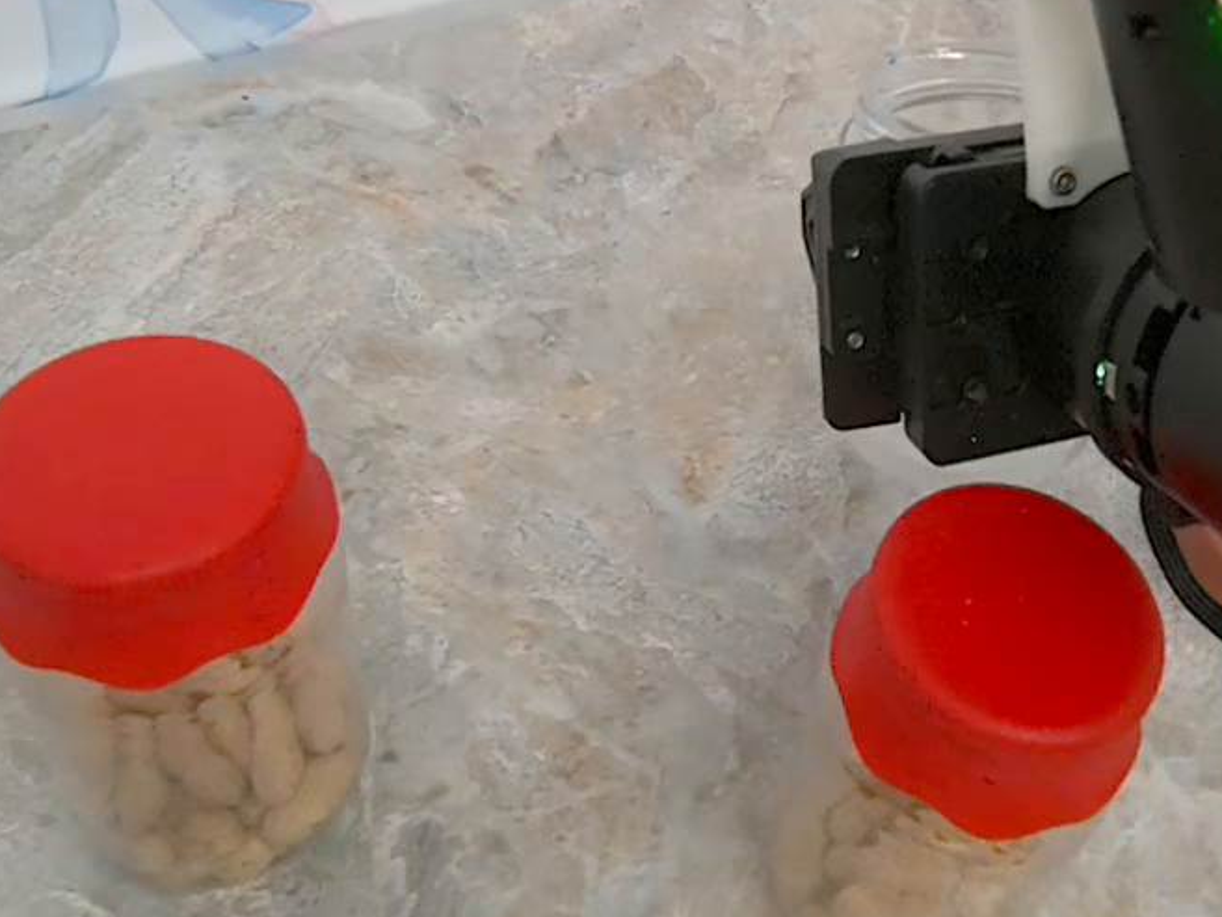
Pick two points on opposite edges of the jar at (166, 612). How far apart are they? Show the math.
True size ≈ 13.3 cm
Endpoints: (125, 341), (207, 884)
Apparent size = sqrt((207 - 125)^2 + (884 - 341)^2) = 549 px
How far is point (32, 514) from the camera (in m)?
0.24
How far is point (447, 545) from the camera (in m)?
0.40
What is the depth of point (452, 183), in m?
0.52
